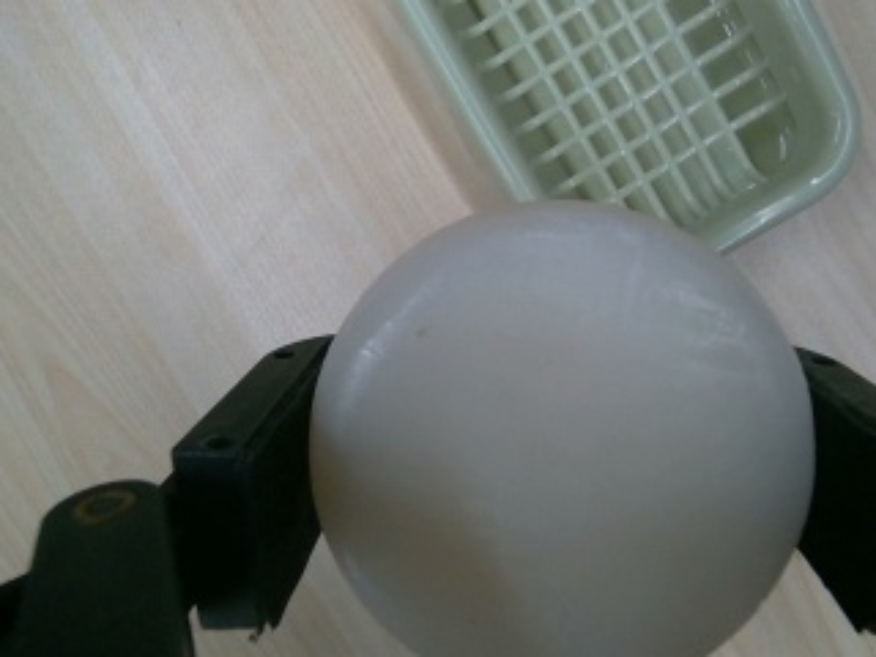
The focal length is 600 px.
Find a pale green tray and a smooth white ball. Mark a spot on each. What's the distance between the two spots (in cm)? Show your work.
Pale green tray: at (839, 130), depth ≈ 14.8 cm
Smooth white ball: at (559, 411), depth ≈ 7.1 cm
Offset across the image ≈ 10.0 cm
Depth offset = 14.8 - 7.1 = 7.7 cm
Total distance = sqrt(offset across the image^2 + depth offset^2) = sqrt(10.0^2 + 7.7^2) = 12.6 cm
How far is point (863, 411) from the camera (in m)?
0.073
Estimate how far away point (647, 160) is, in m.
0.175
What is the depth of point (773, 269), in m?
0.184
